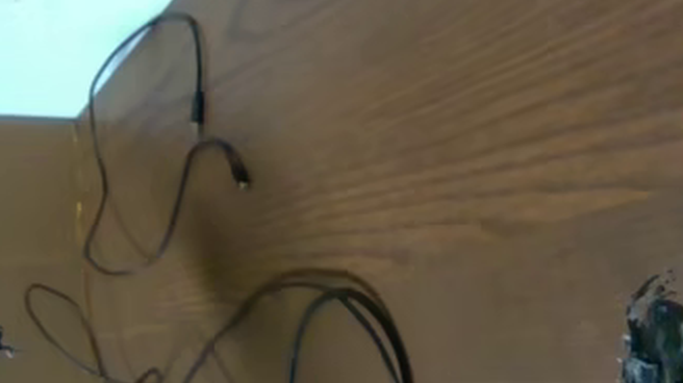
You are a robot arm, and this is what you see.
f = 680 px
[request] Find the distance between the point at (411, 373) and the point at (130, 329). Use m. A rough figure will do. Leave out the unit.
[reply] 0.51
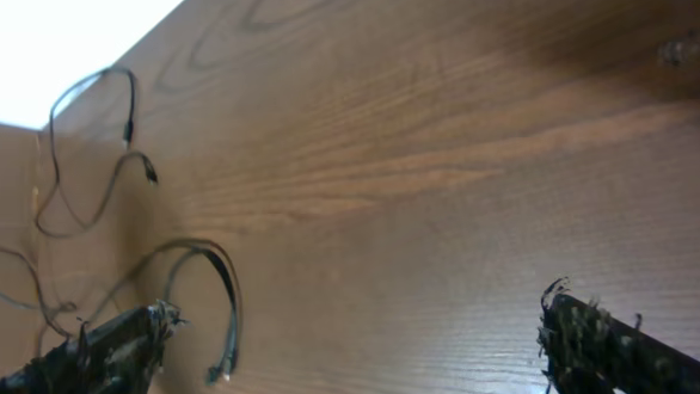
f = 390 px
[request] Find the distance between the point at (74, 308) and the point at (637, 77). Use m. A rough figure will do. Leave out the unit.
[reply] 0.84
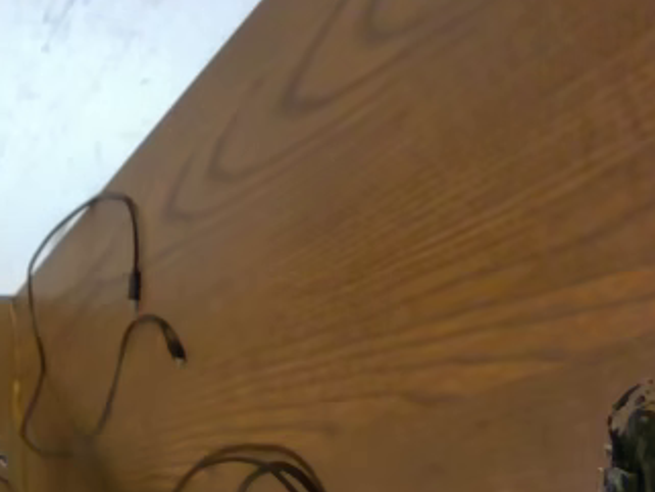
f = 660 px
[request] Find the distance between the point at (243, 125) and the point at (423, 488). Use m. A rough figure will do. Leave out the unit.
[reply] 0.32
